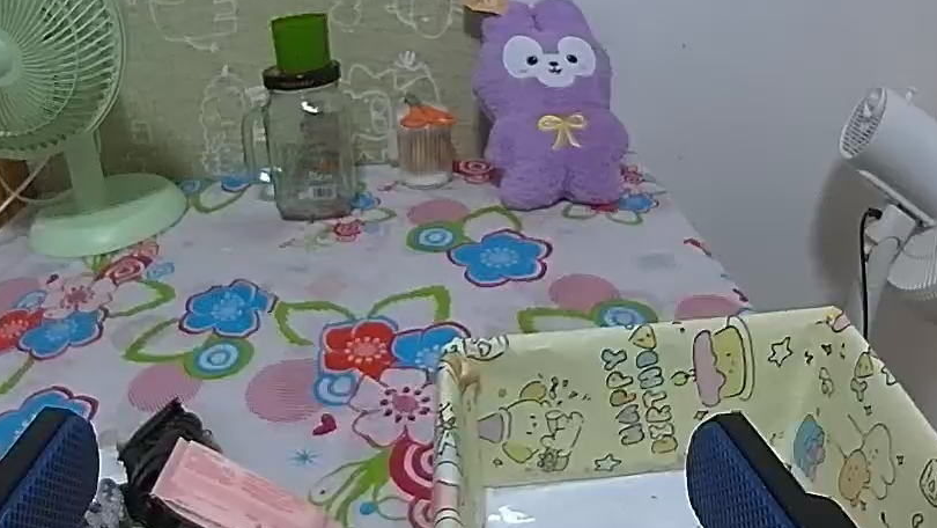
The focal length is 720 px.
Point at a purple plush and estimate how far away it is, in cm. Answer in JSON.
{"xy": [541, 71], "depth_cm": 65.4}
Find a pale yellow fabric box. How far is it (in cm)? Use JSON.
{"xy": [560, 405], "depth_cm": 30.8}
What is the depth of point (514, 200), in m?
0.656
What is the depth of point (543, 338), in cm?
30.1
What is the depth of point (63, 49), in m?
0.530
